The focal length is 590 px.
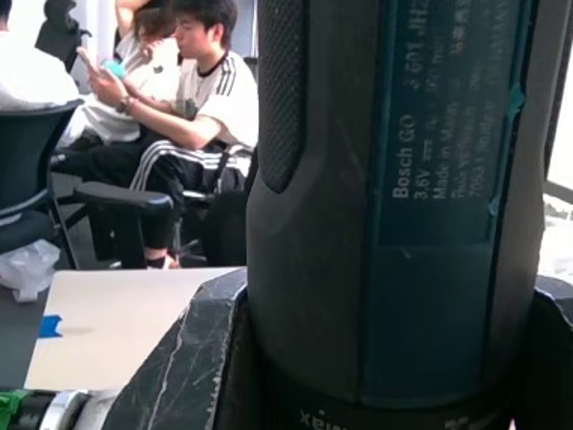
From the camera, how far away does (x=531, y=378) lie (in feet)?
0.248

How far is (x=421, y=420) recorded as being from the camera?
6.9 cm

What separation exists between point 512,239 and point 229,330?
3.5 cm

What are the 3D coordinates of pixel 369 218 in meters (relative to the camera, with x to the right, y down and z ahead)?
(0.009, 0.000, 0.060)

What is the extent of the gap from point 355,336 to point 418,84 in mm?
28

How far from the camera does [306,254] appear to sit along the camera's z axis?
6.5 cm

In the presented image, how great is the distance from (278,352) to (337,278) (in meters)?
0.015

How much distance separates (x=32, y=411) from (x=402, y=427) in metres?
0.290

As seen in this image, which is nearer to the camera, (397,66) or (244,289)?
(397,66)

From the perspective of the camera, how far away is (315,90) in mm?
59

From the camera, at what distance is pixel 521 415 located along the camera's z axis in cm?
8.0

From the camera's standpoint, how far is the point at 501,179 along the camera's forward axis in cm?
6.0

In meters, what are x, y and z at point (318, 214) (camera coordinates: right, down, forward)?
(0.003, 0.000, 0.062)

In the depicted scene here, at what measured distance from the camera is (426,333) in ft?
0.210

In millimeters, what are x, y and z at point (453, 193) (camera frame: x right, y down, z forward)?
(17, -2, 59)

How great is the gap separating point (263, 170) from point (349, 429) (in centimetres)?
3.2

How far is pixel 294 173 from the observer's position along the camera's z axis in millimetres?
63

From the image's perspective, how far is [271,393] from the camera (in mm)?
78

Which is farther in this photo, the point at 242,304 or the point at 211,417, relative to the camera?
the point at 242,304

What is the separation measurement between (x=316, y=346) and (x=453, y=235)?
2.0 cm

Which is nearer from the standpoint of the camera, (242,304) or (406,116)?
(406,116)
